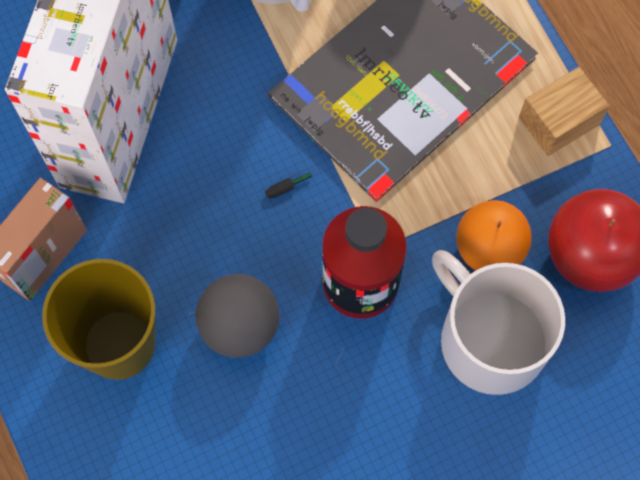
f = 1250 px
Can you tell how far the plug seen at <284, 186> is from the camera?
[a] 476.4 centimetres
[b] 223.7 centimetres
[c] 49.3 centimetres
[d] 105.1 centimetres
d

depth from camera for the bottle seen at <362, 261>
[a] 92.0 centimetres
[b] 138.3 centimetres
a

I'd like the distance from the camera to the box seen at <92, 87>.
[a] 153.0 centimetres
[b] 264.6 centimetres
[c] 457.4 centimetres
[d] 88.5 centimetres
d

Tell me the distance from the viewpoint to pixel <385, 287>.
[a] 170.3 centimetres
[b] 95.4 centimetres
[c] 303.9 centimetres
b

How far from the camera would you say the cup seen at <102, 318> is?
[a] 102.1 centimetres
[b] 61.4 centimetres
a

